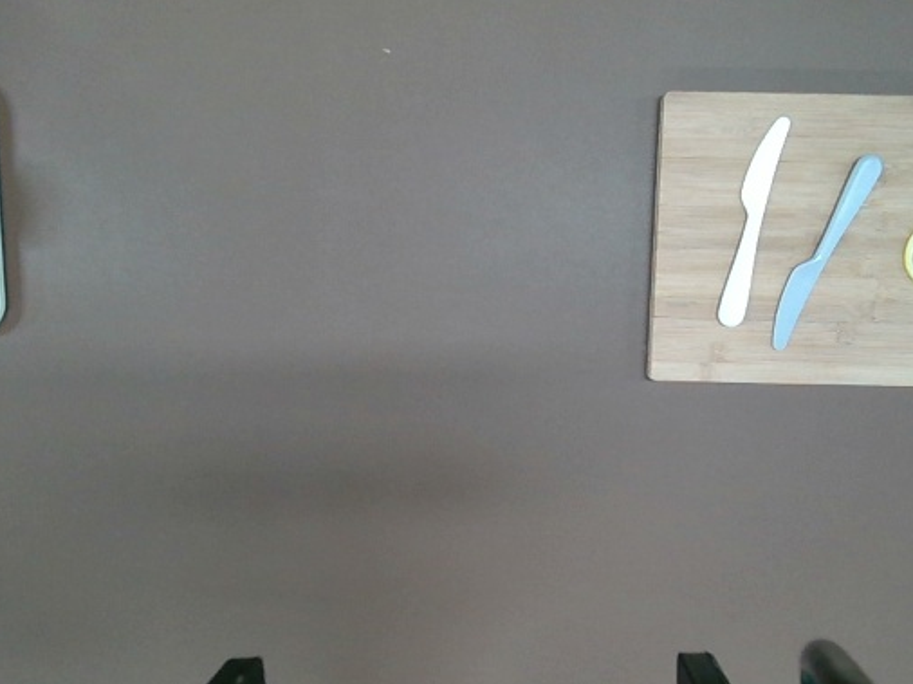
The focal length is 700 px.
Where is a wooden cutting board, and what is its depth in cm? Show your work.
Location: (870, 327)
Edges: (853, 383), (860, 96)
Size in the image = √((860 − 853)² + (383 − 96)²) = 287 px
Actual size ≈ 23.7 cm
Distance = focal length × actual size ÷ size in the image = 700 × 23.7 ÷ 287 = 57.8 cm
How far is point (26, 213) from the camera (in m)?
0.600
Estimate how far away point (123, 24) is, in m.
0.571
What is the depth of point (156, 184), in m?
0.594
